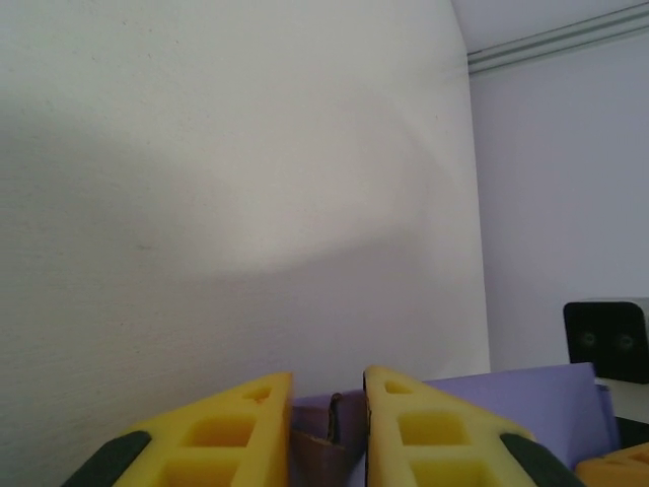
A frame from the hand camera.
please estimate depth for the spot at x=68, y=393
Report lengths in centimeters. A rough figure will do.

Approximately 7 cm.

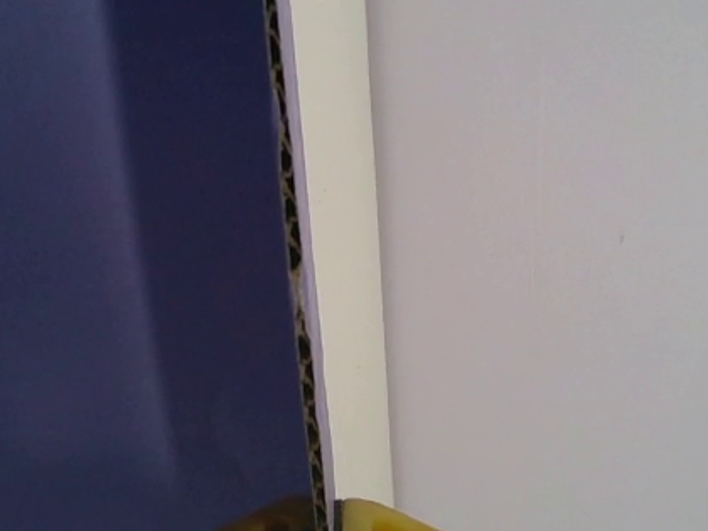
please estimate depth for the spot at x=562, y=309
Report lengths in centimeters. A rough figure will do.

Approximately 49 cm.

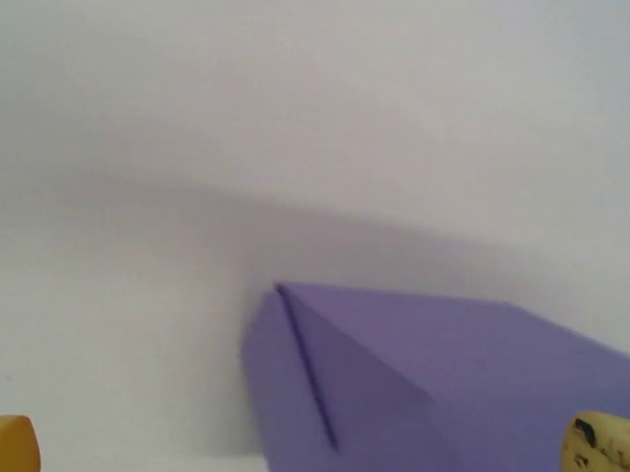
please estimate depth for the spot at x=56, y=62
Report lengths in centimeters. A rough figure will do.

Approximately 23 cm.

